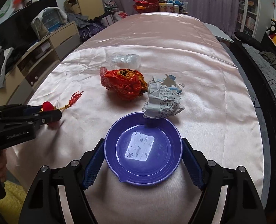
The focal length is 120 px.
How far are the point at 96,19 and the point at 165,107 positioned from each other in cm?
209.9

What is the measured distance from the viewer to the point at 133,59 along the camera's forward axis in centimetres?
18.6

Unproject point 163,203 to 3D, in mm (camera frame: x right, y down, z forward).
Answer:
(25, 95, 90)

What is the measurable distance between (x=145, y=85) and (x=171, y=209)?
154mm

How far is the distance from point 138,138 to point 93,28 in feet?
6.25

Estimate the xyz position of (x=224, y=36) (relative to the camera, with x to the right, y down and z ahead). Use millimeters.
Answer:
(785, -697, 668)

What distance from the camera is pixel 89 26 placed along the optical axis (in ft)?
4.35

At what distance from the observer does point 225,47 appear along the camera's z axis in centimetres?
103.7

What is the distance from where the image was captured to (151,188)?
0.336ft

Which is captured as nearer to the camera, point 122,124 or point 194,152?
point 194,152

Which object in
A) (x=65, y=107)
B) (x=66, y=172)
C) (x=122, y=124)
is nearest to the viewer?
(x=66, y=172)

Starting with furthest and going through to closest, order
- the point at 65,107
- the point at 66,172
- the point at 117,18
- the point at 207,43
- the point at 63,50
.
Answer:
the point at 117,18 → the point at 63,50 → the point at 207,43 → the point at 65,107 → the point at 66,172

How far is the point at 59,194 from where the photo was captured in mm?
98

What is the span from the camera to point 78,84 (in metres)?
0.21

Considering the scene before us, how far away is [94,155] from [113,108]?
9.0cm

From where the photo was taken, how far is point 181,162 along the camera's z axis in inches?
4.46

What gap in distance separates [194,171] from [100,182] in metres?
0.10

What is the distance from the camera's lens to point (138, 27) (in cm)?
39.5

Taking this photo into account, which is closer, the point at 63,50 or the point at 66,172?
the point at 66,172

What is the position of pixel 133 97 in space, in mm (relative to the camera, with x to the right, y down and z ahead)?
(-6, -19, 152)

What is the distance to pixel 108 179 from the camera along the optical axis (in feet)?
0.37

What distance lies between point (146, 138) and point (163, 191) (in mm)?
62

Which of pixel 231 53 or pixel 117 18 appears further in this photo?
pixel 117 18
